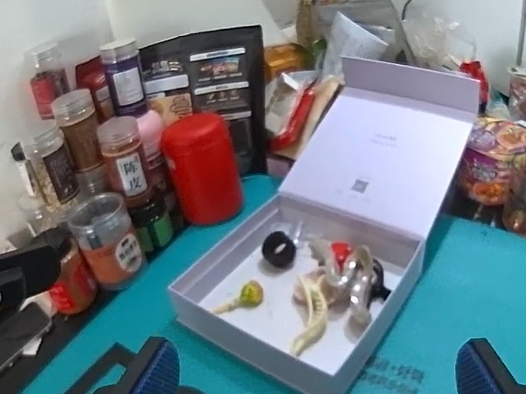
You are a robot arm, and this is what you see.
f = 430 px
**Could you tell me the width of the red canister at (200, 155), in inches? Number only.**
3.9

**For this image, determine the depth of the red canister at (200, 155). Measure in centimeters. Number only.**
58.7

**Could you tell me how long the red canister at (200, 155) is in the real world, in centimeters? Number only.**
16.8

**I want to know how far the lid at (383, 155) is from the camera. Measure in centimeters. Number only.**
59.1

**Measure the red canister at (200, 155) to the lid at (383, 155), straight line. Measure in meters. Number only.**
0.256

